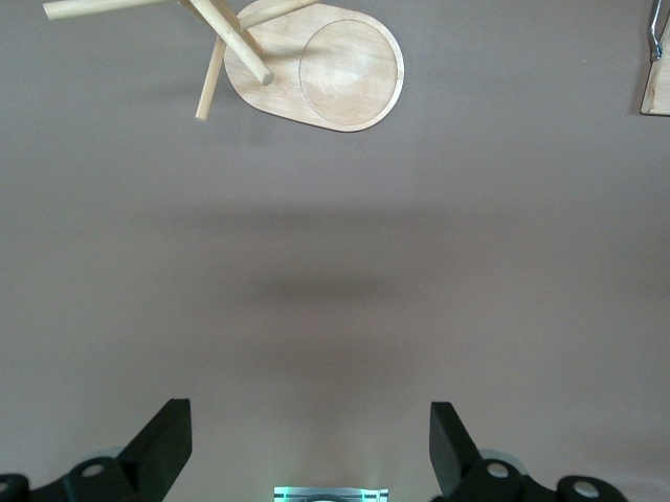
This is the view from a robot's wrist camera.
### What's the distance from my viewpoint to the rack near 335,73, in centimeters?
48.6

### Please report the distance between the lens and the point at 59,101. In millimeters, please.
499

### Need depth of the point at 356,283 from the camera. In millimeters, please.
578

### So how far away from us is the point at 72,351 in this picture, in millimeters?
601

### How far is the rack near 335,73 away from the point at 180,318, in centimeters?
39.7

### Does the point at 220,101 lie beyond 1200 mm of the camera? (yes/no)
no

